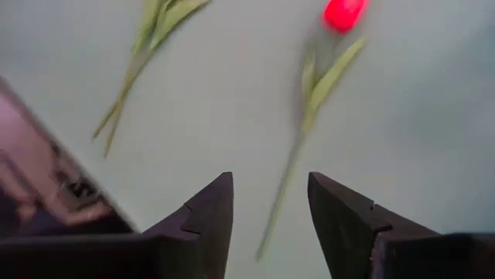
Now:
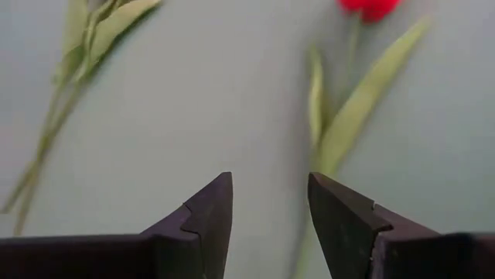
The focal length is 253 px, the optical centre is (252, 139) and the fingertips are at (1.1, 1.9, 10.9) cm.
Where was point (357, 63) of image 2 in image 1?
[333, 55]
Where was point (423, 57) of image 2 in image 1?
[365, 56]
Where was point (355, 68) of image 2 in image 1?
[331, 58]
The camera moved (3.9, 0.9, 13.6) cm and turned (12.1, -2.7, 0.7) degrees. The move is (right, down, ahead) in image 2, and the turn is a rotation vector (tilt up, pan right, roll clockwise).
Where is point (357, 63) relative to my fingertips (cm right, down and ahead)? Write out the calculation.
Match in image 1: (333, 55)
Lens distortion: small
Without the rotation = (333, 55) rotated by (-12.1, 2.7, -0.7) degrees = (342, 109)
Shift in y = 109 - 63 = 46 px
Pixels from centre = 109 - 139 = -30 px
Depth = (focal length * move down - pixels from centre * move ahead) / shift = (253 * 0.9 - (-30) * 13.6) / 46 = (227.7 - (-408)) / 46 = 635.7 / 46 = 13.8 cm
Right of the camera = (x - centre x) * depth / focal length = (357 - 252) * 13.8 / 253 = 5.7 cm
Down from the camera = (y - centre y) * depth / focal length = (63 - 139) * 13.8 / 253 = -4.1 cm
Offset = (right, down, depth) - fingertips = (5.7, -4.1, 13.8) - (1.1, 1.9, 10.9) = (4.6, -6.0, 2.9) cm
Would the fingertips close on that exact spot? no
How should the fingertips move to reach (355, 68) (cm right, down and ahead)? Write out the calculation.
Match in image 1: (331, 58)
Lens distortion: small
Without the rotation = (331, 58) rotated by (-12.1, 2.7, -0.7) degrees = (340, 112)
Shift in y = 112 - 68 = 44 px
Pixels from centre = 112 - 139 = -27 px
Depth = (focal length * move down - pixels from centre * move ahead) / shift = (253 * 0.9 - (-27) * 13.6) / 44 = (227.7 - (-367.2)) / 44 = 594.9 / 44 = 13.5 cm
Right of the camera = (x - centre x) * depth / focal length = (355 - 252) * 13.5 / 253 = 5.5 cm
Down from the camera = (y - centre y) * depth / focal length = (68 - 139) * 13.5 / 253 = -3.8 cm
Offset = (right, down, depth) - fingertips = (5.5, -3.8, 13.5) - (1.1, 1.9, 10.9) = (4.4, -5.7, 2.6) cm
Would the fingertips close on that exact spot? no
